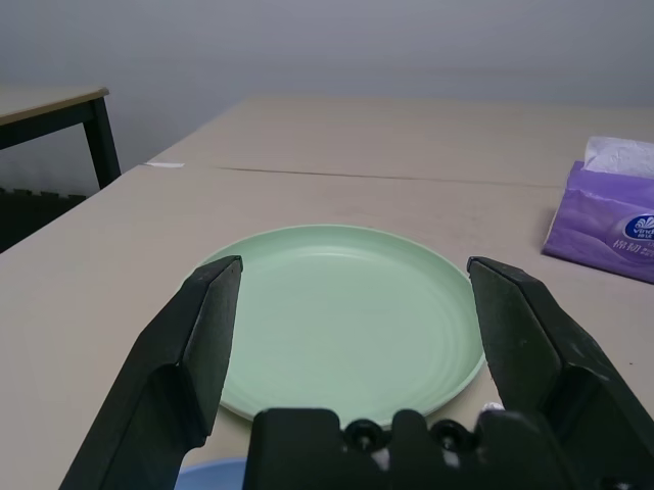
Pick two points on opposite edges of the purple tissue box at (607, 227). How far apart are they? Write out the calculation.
Actual size ≈ 7.7 cm
Endpoints: (597, 268), (622, 175)
Size in pixels = √((622 − 597)² + (268 − 175)²) = 96 px
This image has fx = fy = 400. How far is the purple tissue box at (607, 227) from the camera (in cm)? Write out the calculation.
Depth = focal length × actual size / size in pixels = 400 × 7.7 / 96 = 32.1 cm
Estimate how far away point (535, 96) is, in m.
1.22
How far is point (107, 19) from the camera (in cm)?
145.5
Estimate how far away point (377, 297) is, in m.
0.28
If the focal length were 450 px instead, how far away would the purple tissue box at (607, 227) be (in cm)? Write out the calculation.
Depth = focal length × actual size / size in pixels = 450 × 7.7 / 96 = 36.1 cm
